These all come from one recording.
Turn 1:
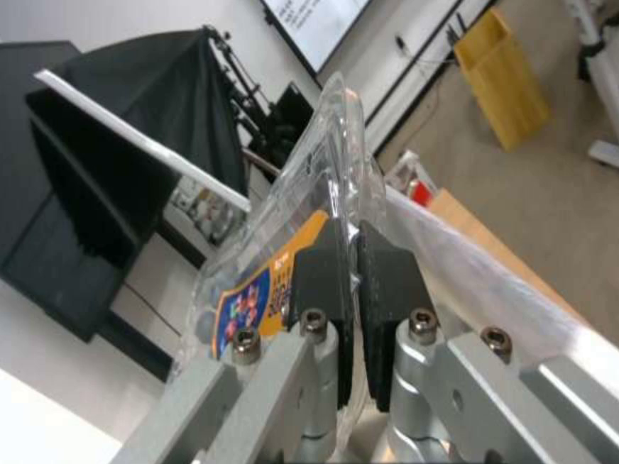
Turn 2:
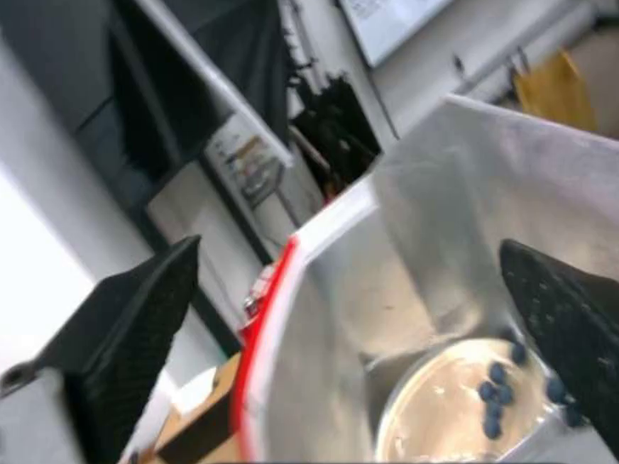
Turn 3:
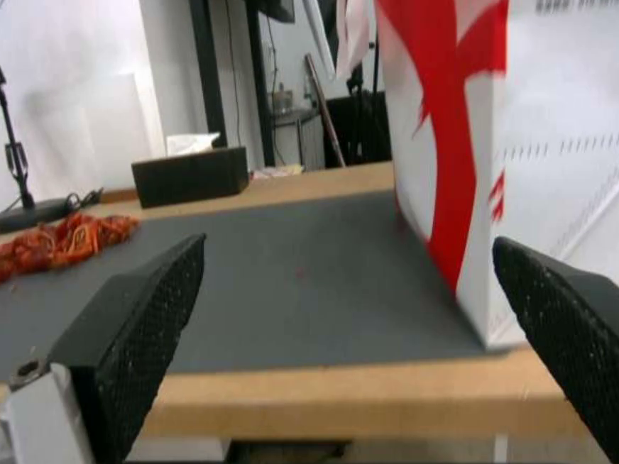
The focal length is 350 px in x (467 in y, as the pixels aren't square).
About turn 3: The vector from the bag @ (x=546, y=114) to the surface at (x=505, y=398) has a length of 122mm.
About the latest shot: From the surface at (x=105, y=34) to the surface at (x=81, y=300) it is 677mm.
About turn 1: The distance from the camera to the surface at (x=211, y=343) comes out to 200mm.
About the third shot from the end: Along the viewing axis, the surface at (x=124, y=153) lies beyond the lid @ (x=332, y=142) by 966mm.
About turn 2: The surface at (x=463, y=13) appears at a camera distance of 2565mm.
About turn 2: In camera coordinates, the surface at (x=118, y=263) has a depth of 895mm.
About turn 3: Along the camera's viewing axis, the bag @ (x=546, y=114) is 188mm out.
